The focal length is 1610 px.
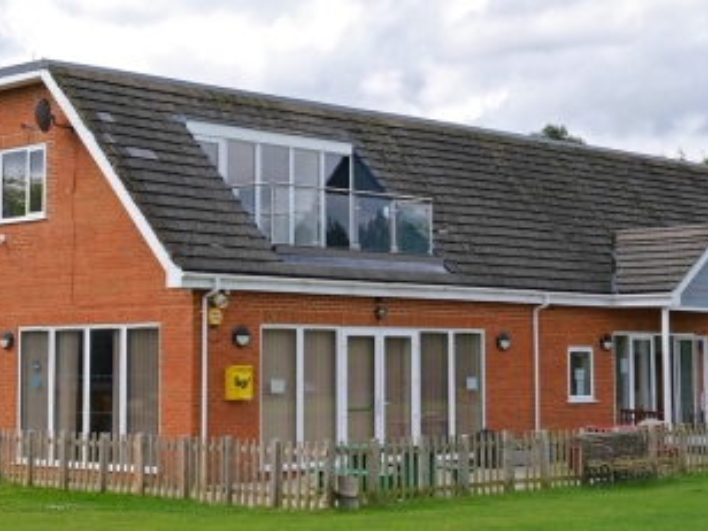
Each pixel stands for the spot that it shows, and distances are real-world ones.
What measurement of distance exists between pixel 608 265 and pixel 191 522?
1293 cm

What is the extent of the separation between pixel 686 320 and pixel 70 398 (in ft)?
38.0

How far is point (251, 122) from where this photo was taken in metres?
23.7

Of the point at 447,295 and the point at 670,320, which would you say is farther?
the point at 670,320

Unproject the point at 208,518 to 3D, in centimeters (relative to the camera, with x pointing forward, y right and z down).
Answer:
(1655, -150, 260)

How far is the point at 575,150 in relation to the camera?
3148cm

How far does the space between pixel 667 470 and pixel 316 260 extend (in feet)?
18.2

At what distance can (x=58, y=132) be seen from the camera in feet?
71.9

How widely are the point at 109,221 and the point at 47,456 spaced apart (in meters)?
3.26

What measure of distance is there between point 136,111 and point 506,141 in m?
9.58

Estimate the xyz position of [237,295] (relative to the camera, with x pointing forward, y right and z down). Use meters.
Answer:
(20.56, -1.48, 0.38)

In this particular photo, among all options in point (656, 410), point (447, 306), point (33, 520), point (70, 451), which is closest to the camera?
point (33, 520)

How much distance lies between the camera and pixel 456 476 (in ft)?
61.9

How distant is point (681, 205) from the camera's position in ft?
105

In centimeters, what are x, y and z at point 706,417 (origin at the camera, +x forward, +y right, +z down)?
(2803, 611, 263)

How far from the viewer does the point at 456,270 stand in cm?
2386

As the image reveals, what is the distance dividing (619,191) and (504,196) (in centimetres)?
414

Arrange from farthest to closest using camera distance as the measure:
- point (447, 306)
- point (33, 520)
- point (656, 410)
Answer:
point (656, 410)
point (447, 306)
point (33, 520)

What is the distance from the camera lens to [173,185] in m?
21.2

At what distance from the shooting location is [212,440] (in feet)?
61.8

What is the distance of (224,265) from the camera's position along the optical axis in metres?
20.3

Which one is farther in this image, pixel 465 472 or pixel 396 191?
pixel 396 191

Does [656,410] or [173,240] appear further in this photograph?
[656,410]
